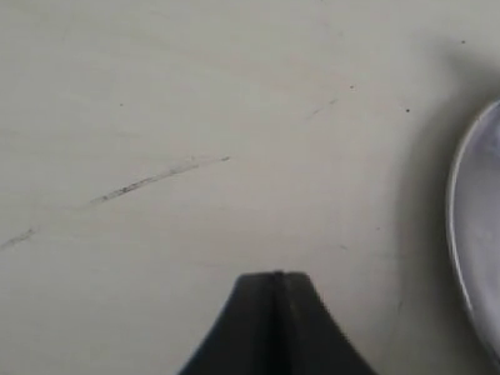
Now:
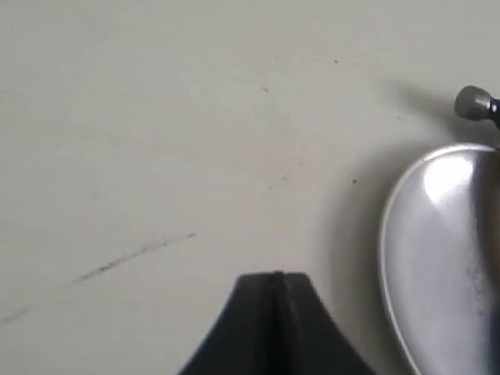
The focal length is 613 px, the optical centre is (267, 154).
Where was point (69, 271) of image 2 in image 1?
[90, 190]
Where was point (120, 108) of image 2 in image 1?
[154, 0]
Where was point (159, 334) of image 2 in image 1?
[187, 266]
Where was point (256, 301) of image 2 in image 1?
on the gripper
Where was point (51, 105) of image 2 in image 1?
out of view
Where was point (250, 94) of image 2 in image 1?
out of view
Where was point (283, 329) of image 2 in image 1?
on the gripper
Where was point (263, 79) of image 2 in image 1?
out of view
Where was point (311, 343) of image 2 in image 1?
on the gripper
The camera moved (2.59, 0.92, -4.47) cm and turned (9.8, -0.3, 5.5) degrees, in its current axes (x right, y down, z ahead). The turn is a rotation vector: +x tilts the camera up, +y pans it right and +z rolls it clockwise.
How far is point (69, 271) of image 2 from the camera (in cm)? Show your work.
Match in image 1: (90, 190)
Lens distortion: small
With the camera's turn undone = (90, 190) rotated by (-9.8, 0.3, -5.5) degrees = (98, 314)
Shift in y = 314 - 271 = 43 px
Pixels from centre = 314 - 154 = 160 px
Depth = (focal length * move down - pixels from centre * move ahead) / shift = (613 * 0.92 - 160 * (-4.47)) / 43 = (563.96 - (-715.2)) / 43 = 1279.16 / 43 = 29.7 cm
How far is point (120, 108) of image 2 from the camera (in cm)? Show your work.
Match in image 1: (154, 0)
Lens distortion: small
With the camera's turn undone = (154, 0) rotated by (-9.8, 0.3, -5.5) degrees = (151, 119)
Shift in x = 151 - 120 = 31 px
Pixels from centre = 151 - 267 = -116 px
Depth = (focal length * move right - pixels from centre * move ahead) / shift = (613 * 2.59 - (-116) * (-4.47)) / 31 = (1587.67 - 518.52) / 31 = 1069.15 / 31 = 34.5 cm
